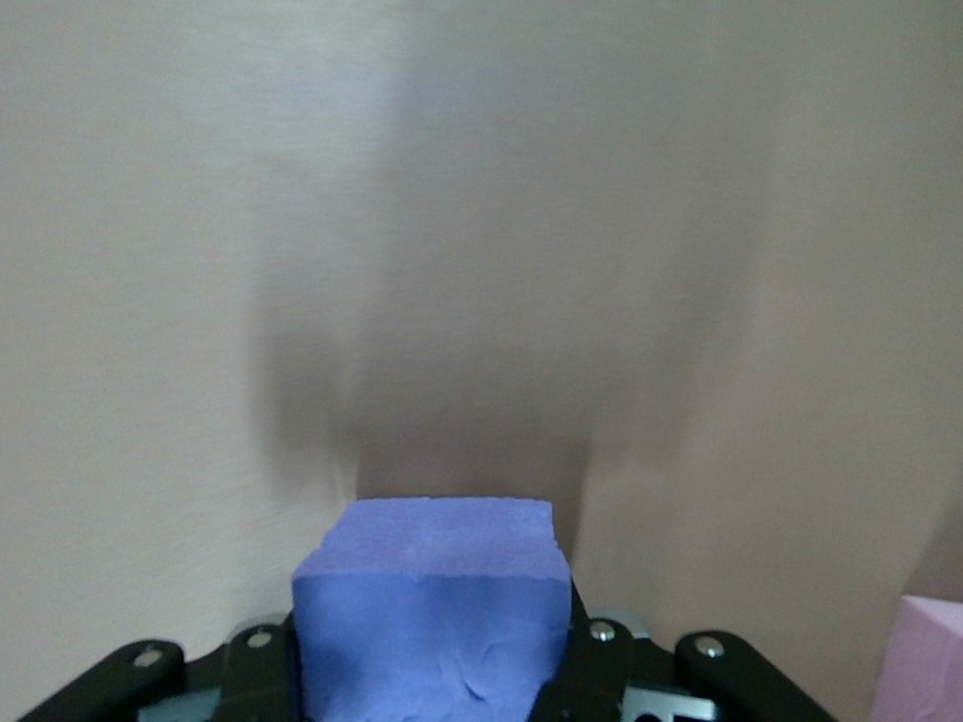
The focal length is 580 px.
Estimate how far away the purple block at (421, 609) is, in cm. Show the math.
True size ≈ 5.2 cm
Edge pixels: (295, 609), (569, 609)
Size in pixels = 569 - 295 = 274 px
Distance = focal length * true size / size in pixels = 580 * 5.2 / 274 = 11.0 cm
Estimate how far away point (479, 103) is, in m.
0.161
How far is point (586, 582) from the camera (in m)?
0.185
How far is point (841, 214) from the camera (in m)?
0.179
